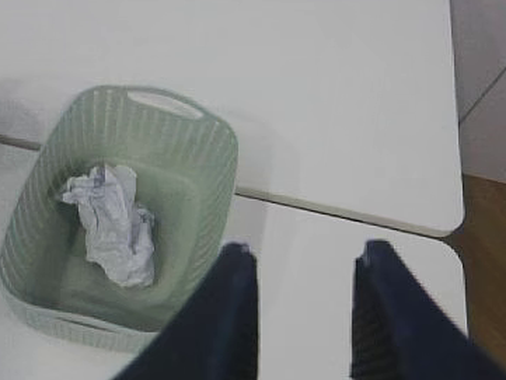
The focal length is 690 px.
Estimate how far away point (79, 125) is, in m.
0.60
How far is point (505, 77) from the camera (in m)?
1.39
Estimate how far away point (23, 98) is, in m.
0.68
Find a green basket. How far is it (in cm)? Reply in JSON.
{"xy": [181, 150], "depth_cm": 65.2}
